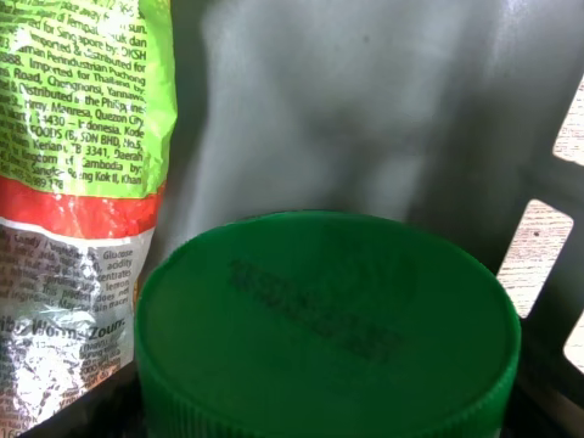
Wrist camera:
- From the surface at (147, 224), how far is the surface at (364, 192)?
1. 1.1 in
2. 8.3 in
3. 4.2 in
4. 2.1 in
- 4
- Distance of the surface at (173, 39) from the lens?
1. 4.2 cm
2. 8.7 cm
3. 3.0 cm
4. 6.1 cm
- 2
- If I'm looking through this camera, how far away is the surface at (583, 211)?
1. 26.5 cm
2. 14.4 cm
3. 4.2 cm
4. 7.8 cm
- 4
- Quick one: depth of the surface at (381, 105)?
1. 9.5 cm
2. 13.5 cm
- 1
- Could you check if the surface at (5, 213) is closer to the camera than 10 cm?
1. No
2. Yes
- 2
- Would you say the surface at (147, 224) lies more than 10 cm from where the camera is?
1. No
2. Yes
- 1
